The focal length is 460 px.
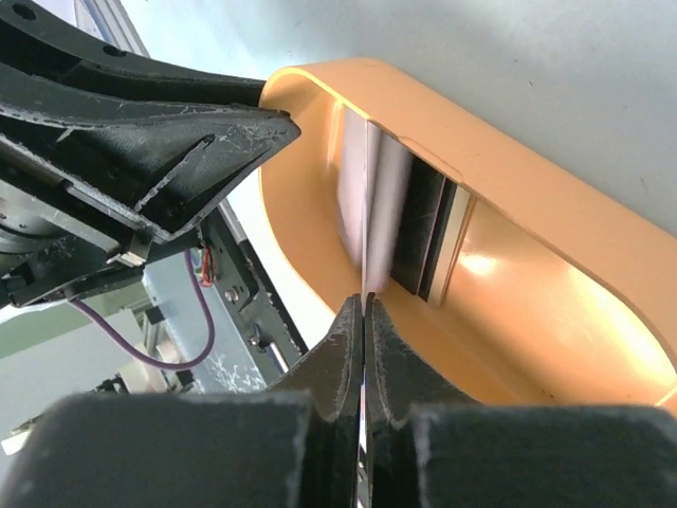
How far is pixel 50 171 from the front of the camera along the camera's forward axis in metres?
0.19

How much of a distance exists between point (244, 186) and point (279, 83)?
17.5cm

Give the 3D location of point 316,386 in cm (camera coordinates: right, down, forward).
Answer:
(-0.4, 2.3, 7.9)

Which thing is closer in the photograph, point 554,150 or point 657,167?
point 657,167

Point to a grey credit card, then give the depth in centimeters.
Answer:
(373,202), 19.4 centimeters

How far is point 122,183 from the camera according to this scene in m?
0.20

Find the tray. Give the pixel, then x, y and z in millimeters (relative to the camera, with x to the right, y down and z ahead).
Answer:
(593, 202), at (73, -15, 126)

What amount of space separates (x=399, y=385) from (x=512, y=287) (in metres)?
0.11

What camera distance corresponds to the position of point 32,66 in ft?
0.65

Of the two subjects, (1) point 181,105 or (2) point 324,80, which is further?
(1) point 181,105

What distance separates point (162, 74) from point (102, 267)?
19.8 centimetres

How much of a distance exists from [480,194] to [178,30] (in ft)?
1.03

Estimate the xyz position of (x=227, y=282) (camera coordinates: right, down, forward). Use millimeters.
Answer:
(-104, 27, 442)

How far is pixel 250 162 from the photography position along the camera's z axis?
0.21 m

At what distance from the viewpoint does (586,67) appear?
12.5 centimetres

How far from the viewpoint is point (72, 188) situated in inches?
7.55

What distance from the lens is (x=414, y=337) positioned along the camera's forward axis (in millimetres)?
206

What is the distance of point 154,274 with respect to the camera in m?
0.76

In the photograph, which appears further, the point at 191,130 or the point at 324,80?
the point at 191,130
